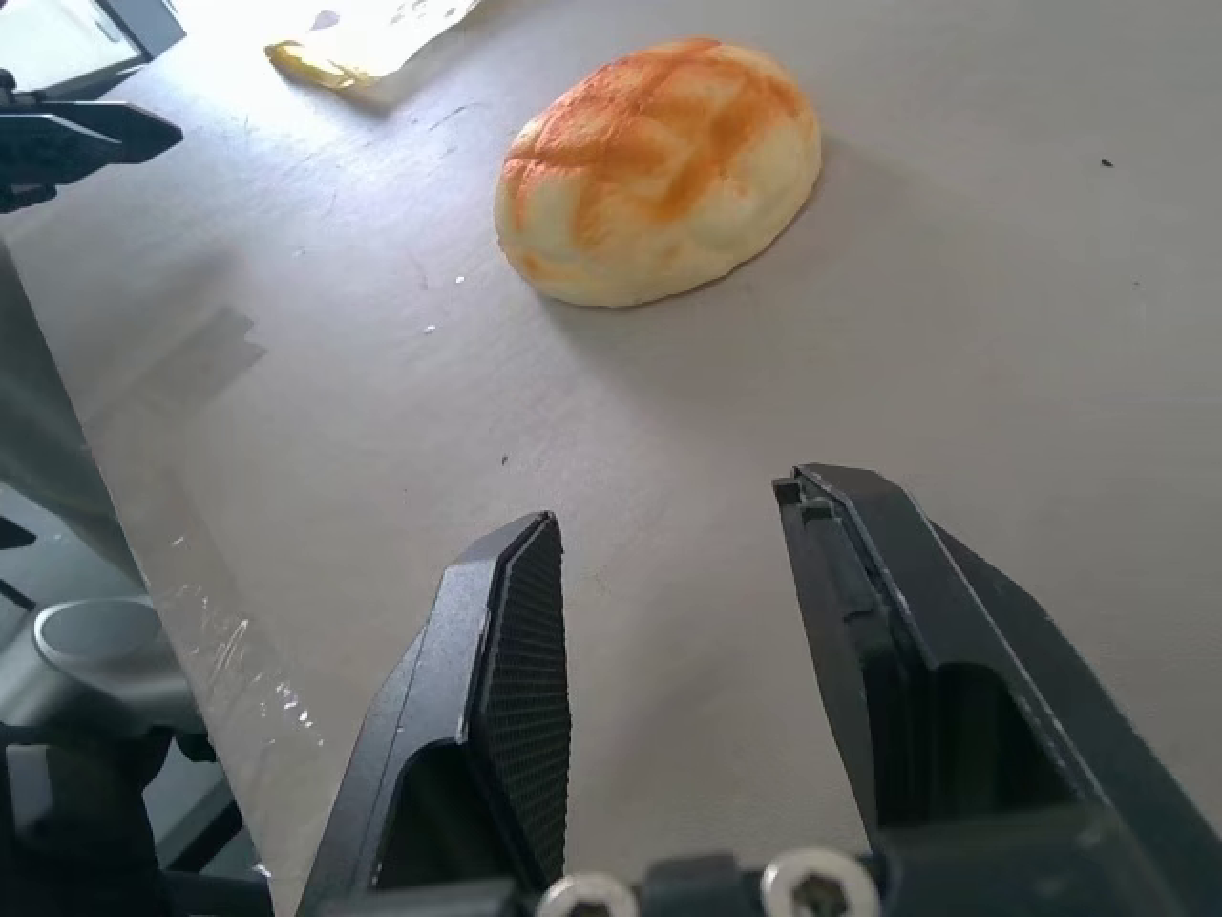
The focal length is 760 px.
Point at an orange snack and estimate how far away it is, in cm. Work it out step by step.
Position in the image: (659, 170)
Edges: (518, 273), (794, 80)
Size in pixels = √((794 - 518)² + (273 - 80)²) = 337 px
Physical size ≈ 8.4 cm
Distance from the camera = focal length × physical size / size in pixels = 760 × 8.4 / 337 = 18.9 cm
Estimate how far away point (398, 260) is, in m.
0.264
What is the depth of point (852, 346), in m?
0.158
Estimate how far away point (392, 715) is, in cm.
6.6
